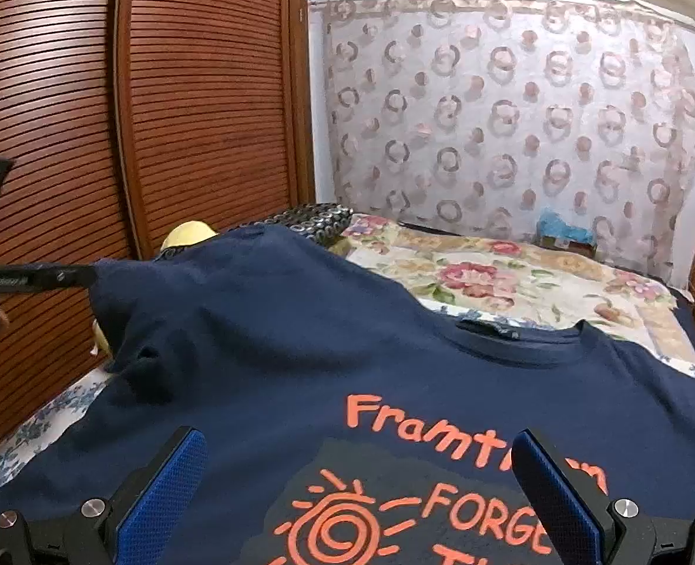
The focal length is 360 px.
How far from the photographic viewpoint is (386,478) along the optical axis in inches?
7.87

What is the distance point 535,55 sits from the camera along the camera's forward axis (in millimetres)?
1498

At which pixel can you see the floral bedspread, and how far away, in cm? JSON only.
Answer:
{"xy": [509, 279], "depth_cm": 103.9}

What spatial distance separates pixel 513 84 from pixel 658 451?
6.537 ft

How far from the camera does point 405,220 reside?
225.5cm

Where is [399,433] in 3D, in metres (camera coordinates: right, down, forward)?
(0.035, 0.101, 0.233)

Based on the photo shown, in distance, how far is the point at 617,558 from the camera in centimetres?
4.0

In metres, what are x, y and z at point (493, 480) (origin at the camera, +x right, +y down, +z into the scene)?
(0.089, 0.119, 0.189)

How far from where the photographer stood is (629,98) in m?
1.297

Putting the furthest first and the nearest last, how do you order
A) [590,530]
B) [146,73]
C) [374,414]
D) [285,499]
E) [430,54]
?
[430,54] → [146,73] → [374,414] → [285,499] → [590,530]

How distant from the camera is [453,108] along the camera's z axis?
1.853 m

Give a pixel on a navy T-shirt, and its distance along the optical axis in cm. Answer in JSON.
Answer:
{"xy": [304, 338], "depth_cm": 33.8}

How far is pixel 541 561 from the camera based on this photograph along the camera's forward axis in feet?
0.434

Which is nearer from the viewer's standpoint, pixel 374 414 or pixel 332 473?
pixel 332 473

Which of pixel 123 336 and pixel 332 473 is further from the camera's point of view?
pixel 123 336

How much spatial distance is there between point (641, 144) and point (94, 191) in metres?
2.280

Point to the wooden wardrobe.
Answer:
(69, 132)

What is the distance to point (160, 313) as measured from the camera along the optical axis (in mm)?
335

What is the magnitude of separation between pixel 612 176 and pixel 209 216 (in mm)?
1882

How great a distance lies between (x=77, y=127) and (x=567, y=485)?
3.580 ft
